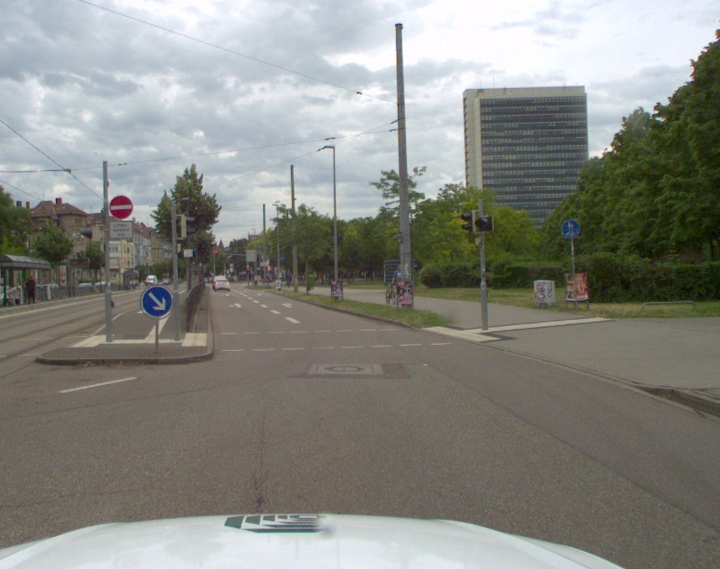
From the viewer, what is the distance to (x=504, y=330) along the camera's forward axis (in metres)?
16.6

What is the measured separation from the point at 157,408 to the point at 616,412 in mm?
5171

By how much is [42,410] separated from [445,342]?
31.5 feet

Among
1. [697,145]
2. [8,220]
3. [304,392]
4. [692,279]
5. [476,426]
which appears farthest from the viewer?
[8,220]

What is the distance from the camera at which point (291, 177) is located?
54734 mm

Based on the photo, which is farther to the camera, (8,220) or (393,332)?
(8,220)

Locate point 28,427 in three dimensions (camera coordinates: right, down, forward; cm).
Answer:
(-347, 148, 609)

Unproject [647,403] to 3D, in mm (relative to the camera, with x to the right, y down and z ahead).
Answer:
(3296, 1369, 7978)

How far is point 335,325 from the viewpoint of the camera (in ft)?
65.5

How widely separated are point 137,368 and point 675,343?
32.6 ft

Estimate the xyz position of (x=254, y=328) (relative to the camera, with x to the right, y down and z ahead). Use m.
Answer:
(-3.29, 1.32, 18.68)

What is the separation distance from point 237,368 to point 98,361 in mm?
2730

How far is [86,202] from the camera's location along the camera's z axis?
48.3 ft

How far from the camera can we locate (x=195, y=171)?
28381 millimetres

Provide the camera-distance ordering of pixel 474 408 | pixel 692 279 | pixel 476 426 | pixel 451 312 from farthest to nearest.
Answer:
pixel 692 279, pixel 451 312, pixel 474 408, pixel 476 426

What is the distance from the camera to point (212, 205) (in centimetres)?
2805

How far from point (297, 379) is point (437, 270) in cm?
4359

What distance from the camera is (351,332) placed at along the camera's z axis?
56.9 ft

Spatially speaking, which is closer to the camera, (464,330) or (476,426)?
(476,426)

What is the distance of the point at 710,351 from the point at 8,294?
116 ft

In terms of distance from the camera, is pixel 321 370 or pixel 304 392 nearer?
pixel 304 392

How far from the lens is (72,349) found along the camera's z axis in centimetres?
1207

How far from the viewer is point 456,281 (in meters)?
51.8
